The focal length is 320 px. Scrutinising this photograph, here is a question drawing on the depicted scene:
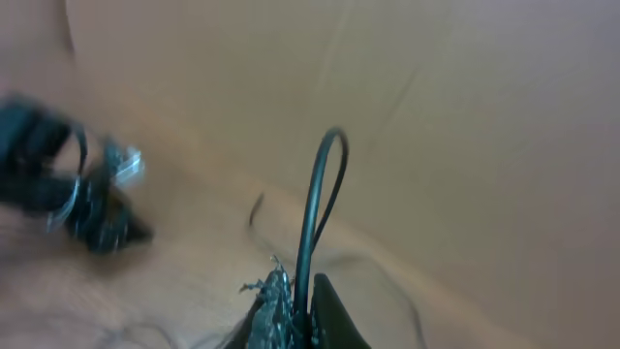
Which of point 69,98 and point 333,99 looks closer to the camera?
point 333,99

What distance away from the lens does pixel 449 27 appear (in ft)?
1.42

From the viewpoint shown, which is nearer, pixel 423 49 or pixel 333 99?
pixel 423 49

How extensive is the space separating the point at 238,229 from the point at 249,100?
0.863 feet

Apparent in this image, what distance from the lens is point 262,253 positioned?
59.3cm

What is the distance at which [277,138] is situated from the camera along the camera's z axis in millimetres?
666

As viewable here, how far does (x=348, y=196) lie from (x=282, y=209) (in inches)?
5.71

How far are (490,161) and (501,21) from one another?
7.97 inches

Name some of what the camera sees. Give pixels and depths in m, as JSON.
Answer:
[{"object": "tan wall", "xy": [465, 97], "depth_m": 0.465}]

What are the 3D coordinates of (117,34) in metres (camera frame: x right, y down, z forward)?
(-0.446, -0.325, 0.732)

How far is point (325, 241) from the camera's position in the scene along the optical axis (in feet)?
2.14

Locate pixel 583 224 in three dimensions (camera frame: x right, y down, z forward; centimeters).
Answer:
(42.2, 7.9, 47.5)

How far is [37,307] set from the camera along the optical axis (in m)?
0.43

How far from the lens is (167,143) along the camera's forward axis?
0.73 m

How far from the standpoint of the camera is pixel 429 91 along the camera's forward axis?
484 millimetres

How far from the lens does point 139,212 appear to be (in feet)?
1.92

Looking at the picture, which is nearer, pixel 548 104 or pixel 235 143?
pixel 548 104

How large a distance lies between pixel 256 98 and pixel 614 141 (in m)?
0.57
